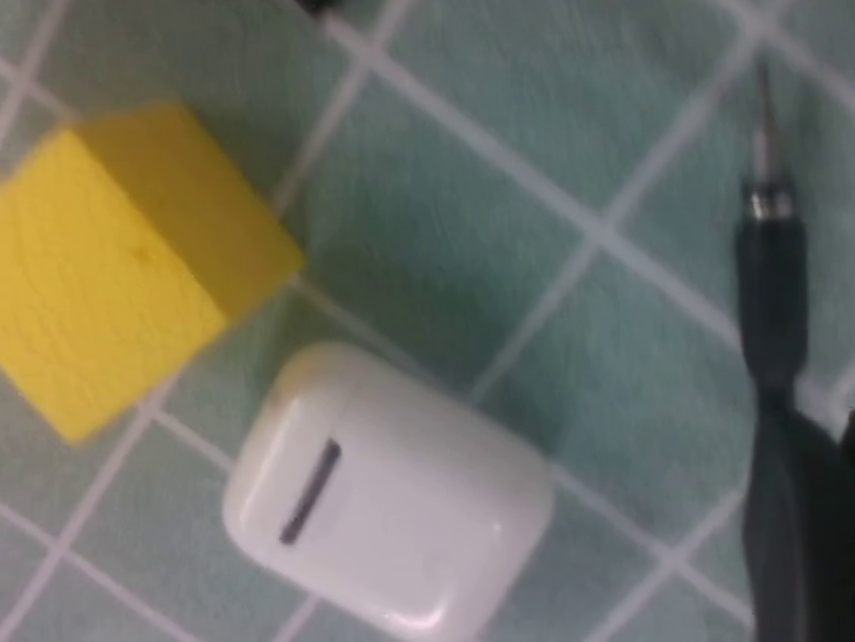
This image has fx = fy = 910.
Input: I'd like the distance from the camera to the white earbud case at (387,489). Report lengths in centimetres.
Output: 17.1 centimetres
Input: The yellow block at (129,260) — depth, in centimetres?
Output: 15.5 centimetres
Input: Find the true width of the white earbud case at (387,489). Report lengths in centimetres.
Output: 5.9 centimetres
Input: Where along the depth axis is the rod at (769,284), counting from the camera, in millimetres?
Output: 171 millimetres
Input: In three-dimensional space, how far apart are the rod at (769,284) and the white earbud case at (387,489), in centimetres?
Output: 8.1 centimetres
